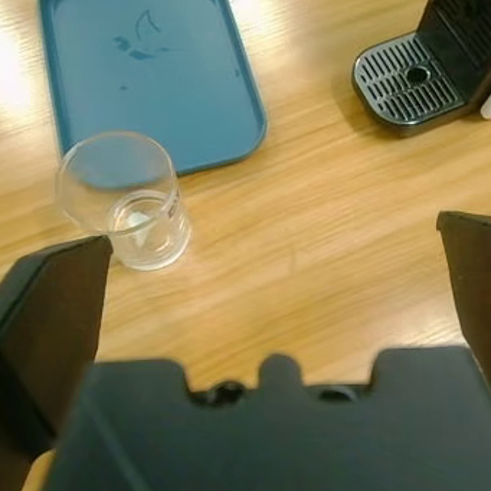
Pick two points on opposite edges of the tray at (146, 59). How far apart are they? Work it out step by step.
Physical size ≈ 17.2 cm
Edges: (51, 85), (243, 49)
Size in the image = √((243 − 51)² + (85 − 49)²) = 195 px
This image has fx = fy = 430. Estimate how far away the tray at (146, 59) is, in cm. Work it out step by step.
Distance from the camera = focal length × physical size ÷ size in the image = 430 × 17.2 ÷ 195 = 37.9 cm
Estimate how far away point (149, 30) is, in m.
0.397
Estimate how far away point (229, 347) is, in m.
0.315
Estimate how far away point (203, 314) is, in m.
0.322
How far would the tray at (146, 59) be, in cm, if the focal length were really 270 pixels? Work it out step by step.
Distance from the camera = focal length × physical size ÷ size in the image = 270 × 17.2 ÷ 195 = 23.8 cm
